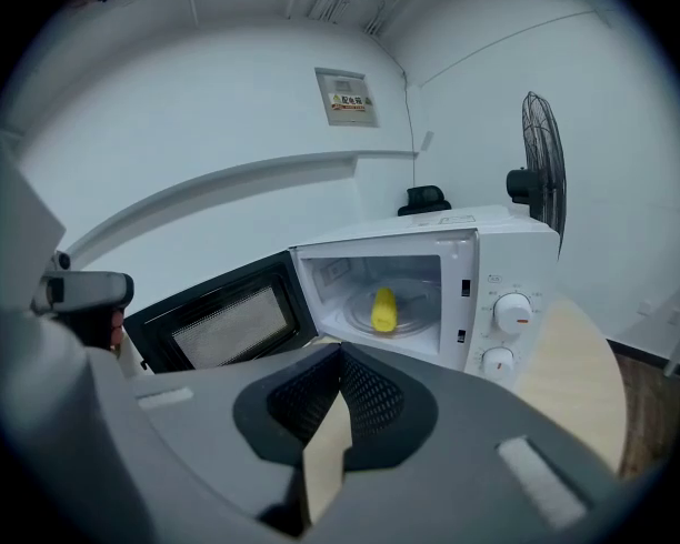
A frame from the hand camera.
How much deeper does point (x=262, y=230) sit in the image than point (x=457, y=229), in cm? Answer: 88.9cm
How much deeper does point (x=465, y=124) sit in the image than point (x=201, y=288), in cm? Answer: 56.7cm
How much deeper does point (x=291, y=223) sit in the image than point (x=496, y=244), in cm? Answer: 99.4cm
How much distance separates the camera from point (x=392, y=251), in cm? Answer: 22.5cm
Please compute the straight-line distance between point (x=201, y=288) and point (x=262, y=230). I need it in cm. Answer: 90.4cm
